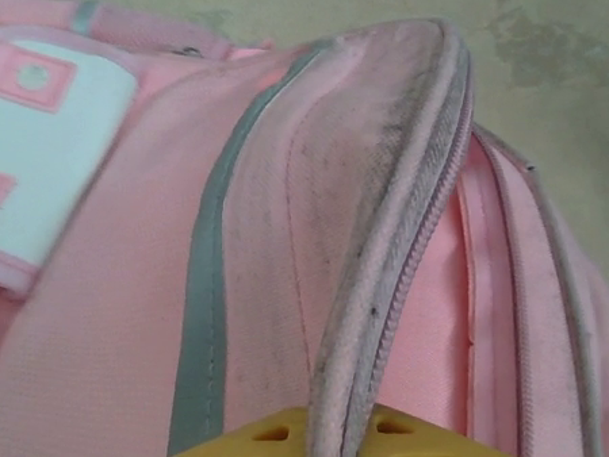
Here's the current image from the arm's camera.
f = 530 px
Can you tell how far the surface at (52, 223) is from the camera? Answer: 23.0 centimetres.
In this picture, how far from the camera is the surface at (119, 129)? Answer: 25.5 centimetres.
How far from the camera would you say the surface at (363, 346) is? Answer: 7.3 centimetres.
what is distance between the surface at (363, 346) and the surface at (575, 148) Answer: 34.7 centimetres.
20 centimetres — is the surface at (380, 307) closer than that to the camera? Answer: Yes.
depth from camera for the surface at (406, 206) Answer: 8.5 centimetres.
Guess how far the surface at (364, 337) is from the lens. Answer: 7.4 centimetres.
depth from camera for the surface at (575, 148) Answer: 36.0 centimetres.
